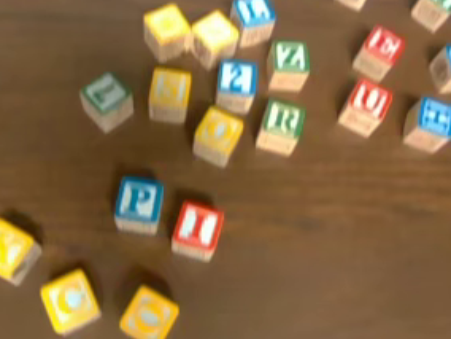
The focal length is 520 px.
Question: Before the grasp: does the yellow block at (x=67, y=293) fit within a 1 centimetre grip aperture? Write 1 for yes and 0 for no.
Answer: 0

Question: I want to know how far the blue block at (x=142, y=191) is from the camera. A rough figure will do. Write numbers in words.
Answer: Thirty-seven centimetres.

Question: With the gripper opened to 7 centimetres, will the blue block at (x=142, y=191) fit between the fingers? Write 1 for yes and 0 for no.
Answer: 1

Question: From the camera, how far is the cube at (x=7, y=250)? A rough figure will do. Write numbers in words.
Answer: Thirty-four centimetres.

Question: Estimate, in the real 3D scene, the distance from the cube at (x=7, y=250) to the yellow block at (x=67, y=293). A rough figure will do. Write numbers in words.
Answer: Five centimetres.

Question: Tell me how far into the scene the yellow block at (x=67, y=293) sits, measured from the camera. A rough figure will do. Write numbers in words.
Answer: Thirty-four centimetres.

